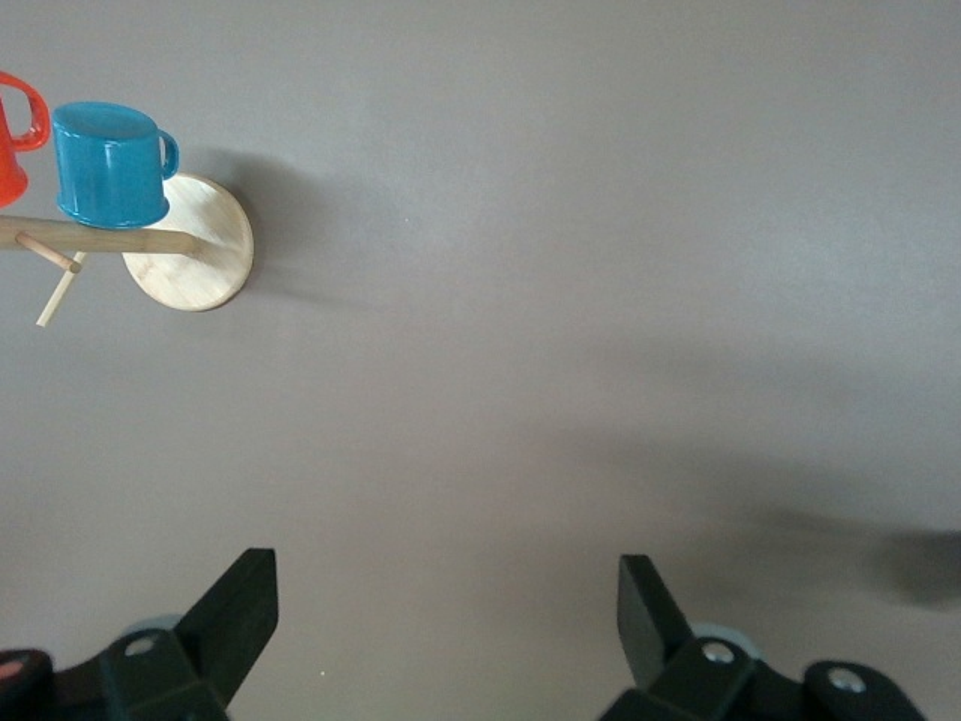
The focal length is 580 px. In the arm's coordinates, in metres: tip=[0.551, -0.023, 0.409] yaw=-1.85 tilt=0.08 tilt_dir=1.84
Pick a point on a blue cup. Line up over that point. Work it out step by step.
Blue cup: at (111, 165)
Going straight down, the gripper lands at: (503, 376)
Offset right in the picture ~ -0.271 m
Offset up in the picture ~ 0.179 m
Picture right, in the arm's axes = (cos(yaw), sin(yaw)) = (cos(-1.85), sin(-1.85)) = (-0.276, -0.961)
Picture up, in the arm's axes = (-sin(yaw), cos(yaw)) = (0.961, -0.276)
Move = offset right * picture right + offset up * picture up = -0.271 * (-0.276, -0.961) + 0.179 * (0.961, -0.276) = (0.247, 0.211) m
New position = tip + move = (0.551, -0.023) + (0.247, 0.211) = (0.798, 0.188) m
Length of the move = sqrt(0.247**2 + 0.211**2) = 0.325 m
Lined up already (within 0.02 m)? 0.325 >= 0.02, so no
